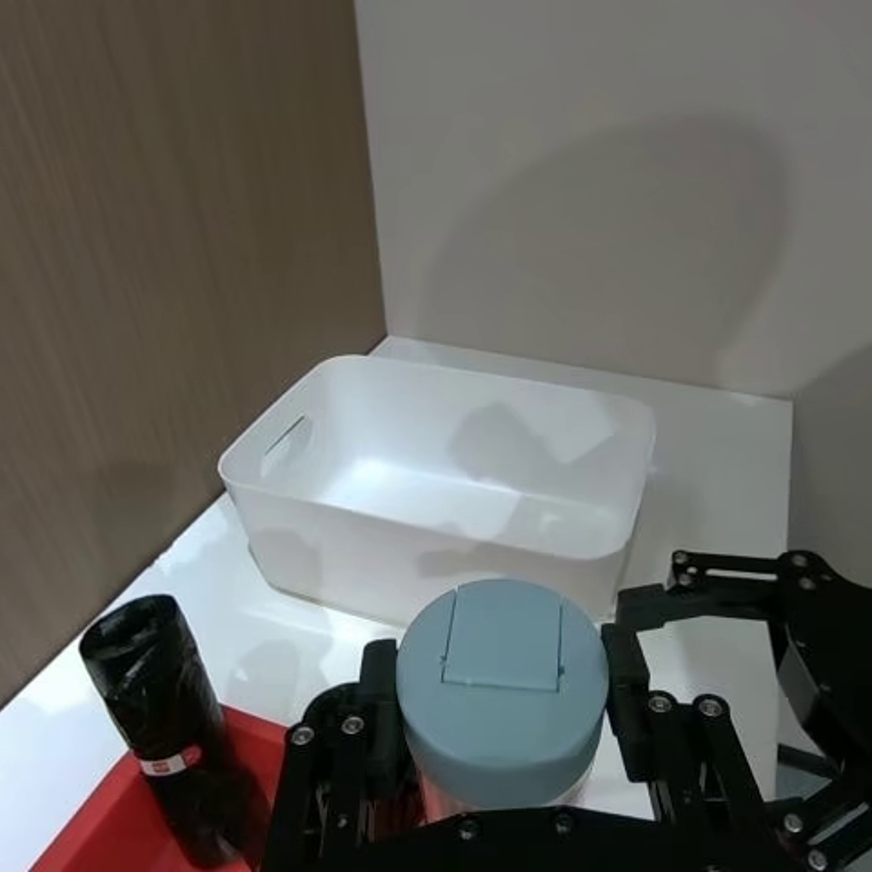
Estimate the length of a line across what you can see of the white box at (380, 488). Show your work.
Real size ≈ 33.5 cm
Edges: (220, 463), (632, 529)
Apparent size = √((632 - 220)² + (529 - 463)²) = 417 px
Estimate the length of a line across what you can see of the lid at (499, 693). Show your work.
Real size ≈ 4.8 cm
Edges: (398, 693), (605, 693)
Apparent size = 605 - 398 = 207 px
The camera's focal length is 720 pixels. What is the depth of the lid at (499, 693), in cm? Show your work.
Distance = focal length × real size / apparent size = 720 × 4.8 / 207 = 16.7 cm
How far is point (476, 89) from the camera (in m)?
0.730
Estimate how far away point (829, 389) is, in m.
0.753
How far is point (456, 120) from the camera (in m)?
0.756
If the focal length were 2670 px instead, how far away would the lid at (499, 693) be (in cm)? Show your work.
Distance = focal length × real size / apparent size = 2670 × 4.8 / 207 = 61.9 cm
